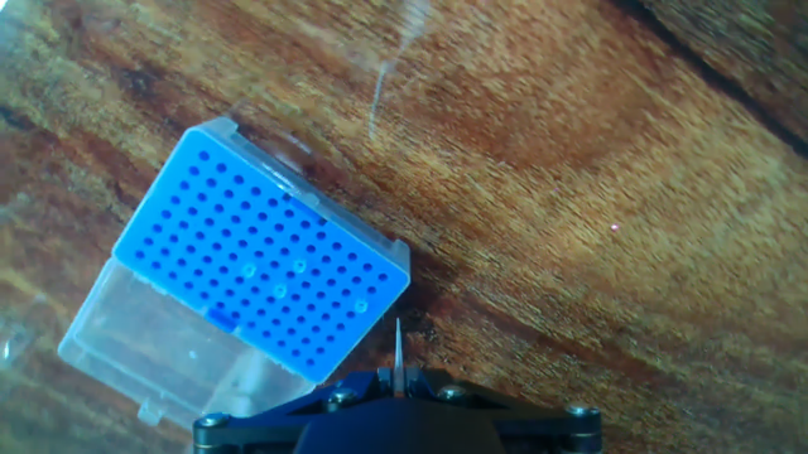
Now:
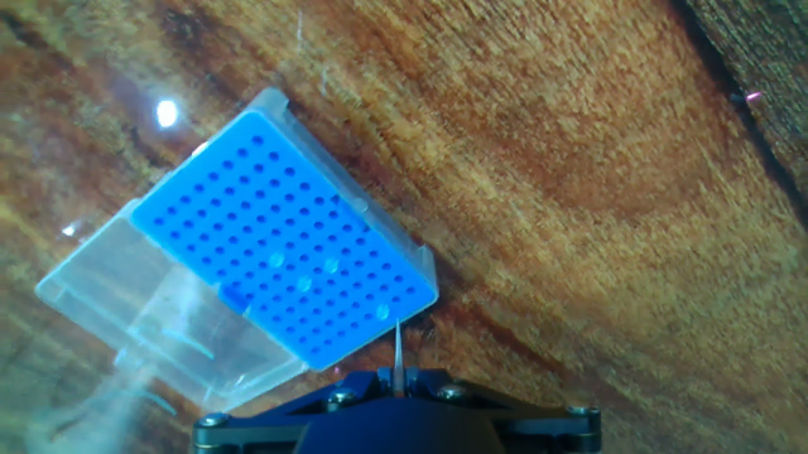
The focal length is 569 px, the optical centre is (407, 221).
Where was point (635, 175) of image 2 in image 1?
[577, 120]
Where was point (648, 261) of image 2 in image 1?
[624, 208]
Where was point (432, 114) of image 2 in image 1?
[367, 106]
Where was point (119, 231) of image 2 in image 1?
[118, 279]
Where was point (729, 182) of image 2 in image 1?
[674, 104]
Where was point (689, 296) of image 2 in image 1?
[683, 237]
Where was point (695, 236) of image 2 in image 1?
[662, 169]
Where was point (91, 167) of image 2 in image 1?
[89, 227]
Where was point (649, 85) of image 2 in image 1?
[556, 27]
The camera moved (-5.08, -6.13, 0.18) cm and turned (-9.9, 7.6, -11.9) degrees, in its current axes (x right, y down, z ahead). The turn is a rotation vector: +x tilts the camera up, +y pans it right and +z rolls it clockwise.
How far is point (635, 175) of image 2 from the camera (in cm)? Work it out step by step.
Same point in image 1: (577, 120)
Lens distortion: small
Corrected for the turn = (577, 120) rotated by (9.9, -7.6, 11.9) degrees = (530, 51)
Disparity in y = 51 − 175 = -124 px
Pixels from centre = 51 − 221 = -170 px
Depth = (focal length × move down − pixels from centre × move ahead) ÷ disparity = (569 × (-6.13) − (-170) × 0.18) ÷ (-124) = (-3487.97 − (-30.6)) ÷ (-124) = -3457.37 ÷ (-124) = 27.9 cm
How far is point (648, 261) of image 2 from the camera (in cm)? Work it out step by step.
Same point in image 1: (624, 208)
Lens distortion: small
Corrected for the turn = (624, 208) rotated by (9.9, -7.6, 11.9) degrees = (552, 148)
Disparity in y = 148 − 261 = -113 px
Pixels from centre = 148 − 221 = -73 px
Depth = (focal length × move down − pixels from centre × move ahead) ÷ disparity = (569 × (-6.13) − (-73) × 0.18) ÷ (-113) = (-3487.97 − (-13.14)) ÷ (-113) = -3474.83 ÷ (-113) = 30.8 cm
